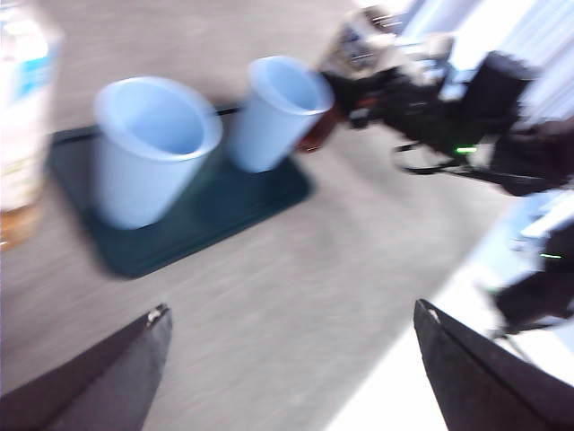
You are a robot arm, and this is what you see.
viewer distance to point (508, 181) ... 42.9 cm
viewer distance to point (445, 127) ... 43.2 cm
viewer distance to point (228, 386) ... 33.0 cm
viewer distance to point (95, 199) ... 36.3 cm
viewer distance to point (202, 289) ... 36.8 cm
viewer distance to point (112, 54) ... 49.0 cm
depth at point (149, 96) ... 33.1 cm
dist point (445, 127) to point (228, 386) ... 33.0 cm
